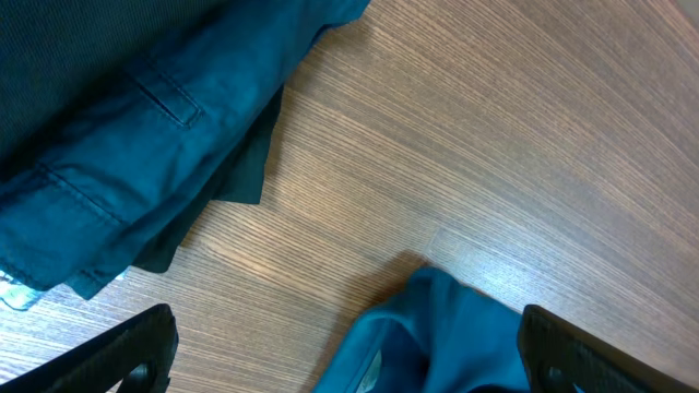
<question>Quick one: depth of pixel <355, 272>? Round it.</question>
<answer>Looks like 11 inches.</answer>
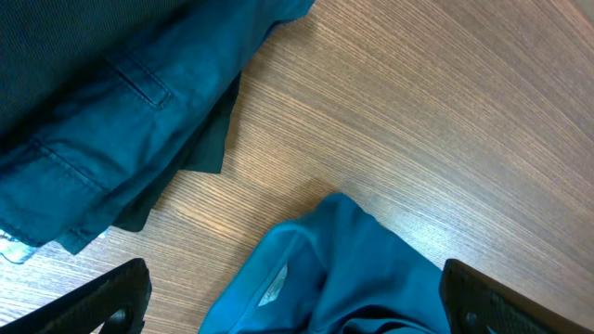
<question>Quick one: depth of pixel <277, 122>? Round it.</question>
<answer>Looks like 10 inches.</answer>
